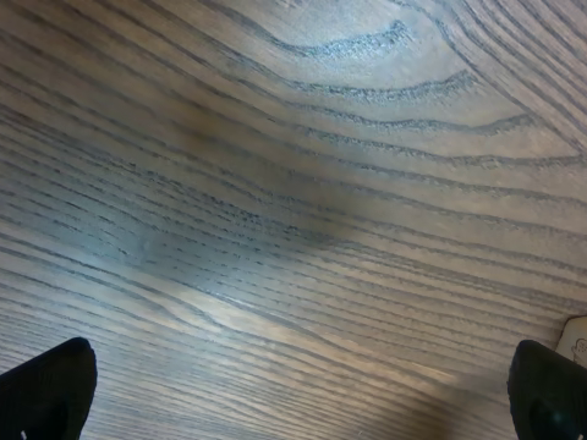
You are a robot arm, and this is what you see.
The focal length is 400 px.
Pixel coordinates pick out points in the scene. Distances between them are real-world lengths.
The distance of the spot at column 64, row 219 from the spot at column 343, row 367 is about 138 mm.
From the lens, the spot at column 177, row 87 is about 127 mm away.
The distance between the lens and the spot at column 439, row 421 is 223 mm.
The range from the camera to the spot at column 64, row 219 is 141 mm.
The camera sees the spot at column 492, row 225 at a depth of 167 mm.
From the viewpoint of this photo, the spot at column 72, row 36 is 117 mm away.
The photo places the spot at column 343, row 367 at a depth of 193 mm.
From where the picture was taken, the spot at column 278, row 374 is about 189 mm away.
